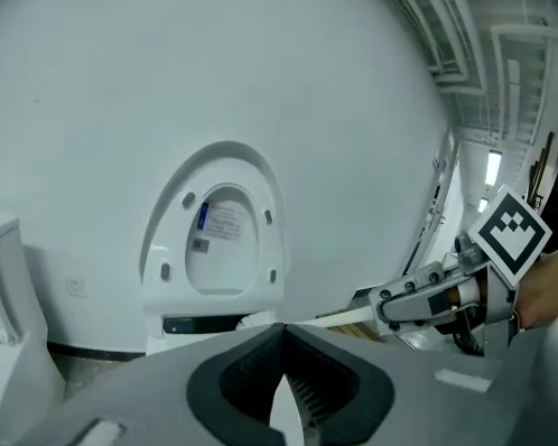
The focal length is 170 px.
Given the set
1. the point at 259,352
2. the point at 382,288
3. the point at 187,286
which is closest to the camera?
the point at 259,352

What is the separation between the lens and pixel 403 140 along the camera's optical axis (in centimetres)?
93.8

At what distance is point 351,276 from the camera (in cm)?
109.2

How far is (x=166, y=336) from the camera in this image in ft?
1.08

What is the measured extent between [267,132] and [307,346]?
595mm

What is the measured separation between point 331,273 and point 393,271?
103.7 cm

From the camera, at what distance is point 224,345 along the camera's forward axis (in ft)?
0.23

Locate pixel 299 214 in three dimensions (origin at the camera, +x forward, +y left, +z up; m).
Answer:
(0.711, -0.087, 0.036)

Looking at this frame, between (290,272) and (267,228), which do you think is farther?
(290,272)

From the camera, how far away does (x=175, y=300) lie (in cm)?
33.2

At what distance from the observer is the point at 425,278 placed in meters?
0.14

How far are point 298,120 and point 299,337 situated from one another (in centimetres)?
66.2

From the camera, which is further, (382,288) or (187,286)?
(187,286)

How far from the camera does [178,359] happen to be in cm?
5.4

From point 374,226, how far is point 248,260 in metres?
0.91

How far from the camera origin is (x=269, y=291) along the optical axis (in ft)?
1.52

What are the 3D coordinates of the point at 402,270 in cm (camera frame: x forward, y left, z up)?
(164.0, -143.7, -52.1)

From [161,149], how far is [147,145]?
43 mm

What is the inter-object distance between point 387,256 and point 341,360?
1539 mm

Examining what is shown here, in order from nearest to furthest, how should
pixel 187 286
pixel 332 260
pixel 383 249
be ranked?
pixel 187 286
pixel 332 260
pixel 383 249

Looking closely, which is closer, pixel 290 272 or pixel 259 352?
pixel 259 352

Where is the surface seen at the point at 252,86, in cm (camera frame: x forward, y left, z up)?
(46.8, 8.3, 43.6)

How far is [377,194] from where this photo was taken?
94.2 cm
